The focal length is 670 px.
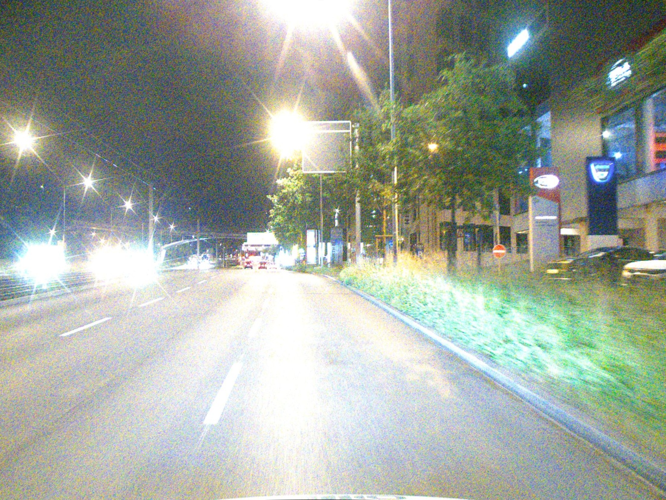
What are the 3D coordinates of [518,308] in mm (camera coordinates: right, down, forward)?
(2568, 769, 9397)

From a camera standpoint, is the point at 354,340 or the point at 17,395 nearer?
the point at 17,395

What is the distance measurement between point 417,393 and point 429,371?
4.74 ft

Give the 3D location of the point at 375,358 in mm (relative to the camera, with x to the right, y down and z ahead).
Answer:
(608, 1473, 9633)

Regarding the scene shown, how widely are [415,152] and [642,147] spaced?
13.6 m

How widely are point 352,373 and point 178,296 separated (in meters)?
14.2

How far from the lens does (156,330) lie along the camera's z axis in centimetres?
1271

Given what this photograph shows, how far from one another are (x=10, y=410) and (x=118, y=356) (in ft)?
11.0

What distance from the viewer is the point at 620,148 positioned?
28.3 metres

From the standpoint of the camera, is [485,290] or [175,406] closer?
[175,406]

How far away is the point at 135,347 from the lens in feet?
34.1

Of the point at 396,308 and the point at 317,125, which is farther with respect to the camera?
the point at 317,125

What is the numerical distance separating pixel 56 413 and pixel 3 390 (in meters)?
1.42

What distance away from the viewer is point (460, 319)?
1106 centimetres

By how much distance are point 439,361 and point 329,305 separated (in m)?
9.71

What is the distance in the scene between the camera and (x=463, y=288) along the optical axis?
1258 cm

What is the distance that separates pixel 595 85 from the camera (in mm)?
6676

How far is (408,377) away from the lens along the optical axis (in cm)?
831

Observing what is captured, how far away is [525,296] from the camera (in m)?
9.89

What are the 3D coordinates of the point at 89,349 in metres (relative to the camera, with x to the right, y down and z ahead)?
(-3.67, 1.42, 10.03)

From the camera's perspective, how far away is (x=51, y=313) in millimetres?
15300

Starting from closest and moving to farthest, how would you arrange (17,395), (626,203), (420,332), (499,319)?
(17,395) < (499,319) < (420,332) < (626,203)

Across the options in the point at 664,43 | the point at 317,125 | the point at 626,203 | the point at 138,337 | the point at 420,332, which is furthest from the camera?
the point at 317,125
